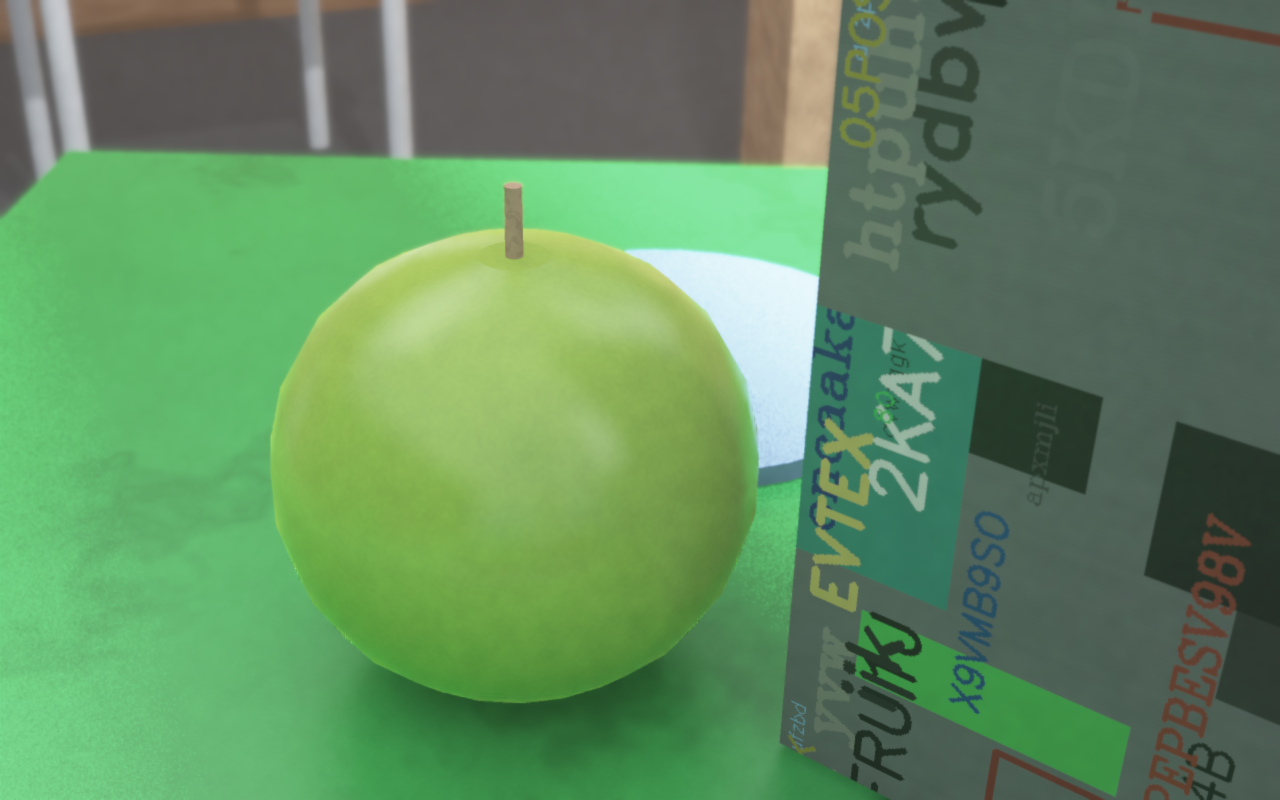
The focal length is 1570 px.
How far into the scene is the surface at x=1175, y=652, counting from the camera?
A: 4.8 inches
B: 7.0 inches
C: 3.3 inches
D: 2.2 inches
B
I want to know how far the surface at x=1115, y=241 is from the camera.
A: 6.5 inches
B: 12.9 inches
C: 3.2 inches
A
The surface at x=1175, y=652 is how far from the surface at x=1077, y=271?
A: 1.0 inches
B: 1.8 inches
C: 3.2 inches
D: 0.6 inches
B
I want to know how far the surface at x=475, y=688 is from the camera.
A: 8.3 inches
B: 2.6 inches
C: 15.0 inches
D: 4.7 inches
A
Measure how far the surface at x=1115, y=241 and the surface at x=315, y=542 are from each other.
A: 2.0 inches
B: 18.3 inches
C: 8.8 inches
D: 4.2 inches
D
